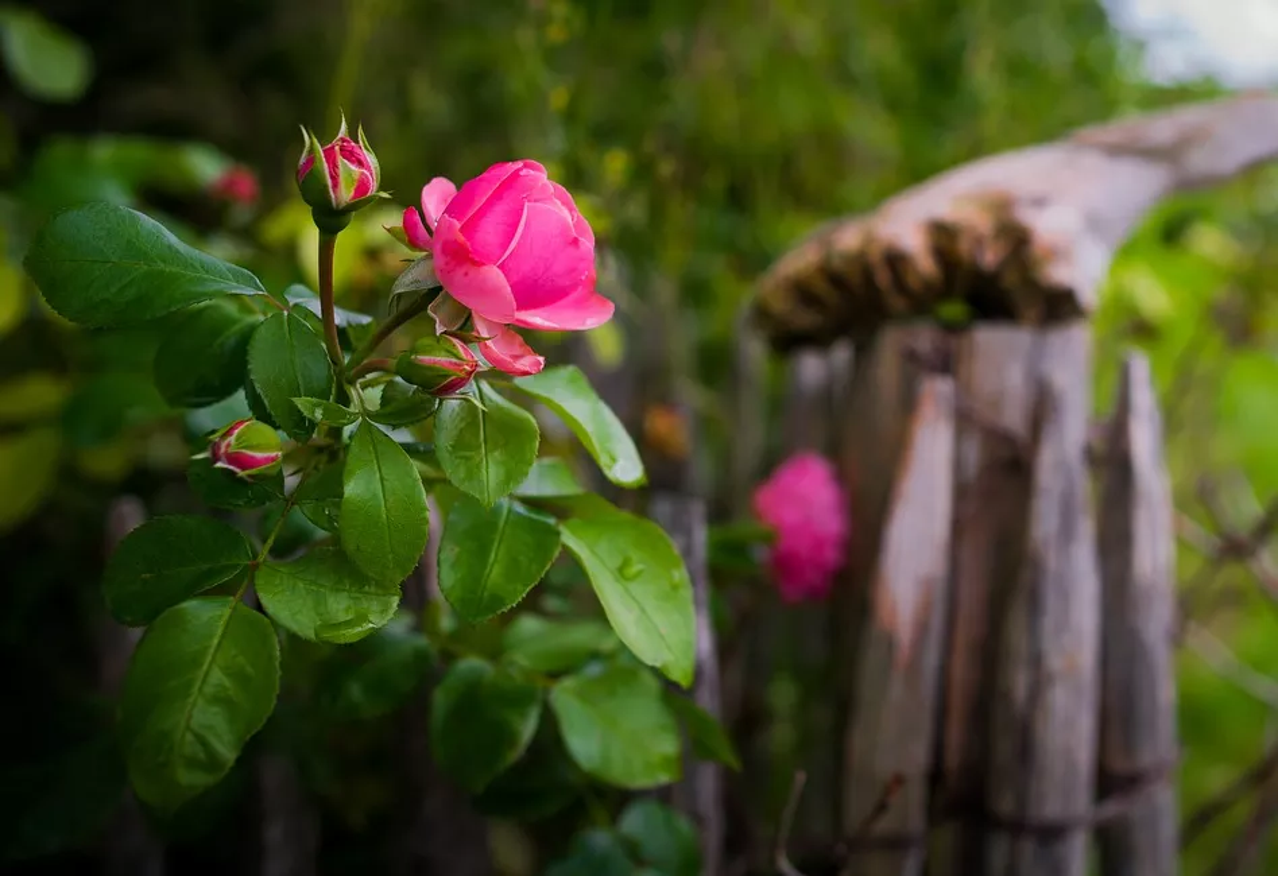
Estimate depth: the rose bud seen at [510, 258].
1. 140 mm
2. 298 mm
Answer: 2. 298 mm
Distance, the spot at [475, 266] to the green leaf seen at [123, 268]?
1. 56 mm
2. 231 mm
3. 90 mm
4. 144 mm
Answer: 3. 90 mm
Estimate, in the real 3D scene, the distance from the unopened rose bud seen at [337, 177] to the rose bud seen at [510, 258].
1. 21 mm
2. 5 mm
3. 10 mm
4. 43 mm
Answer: 4. 43 mm
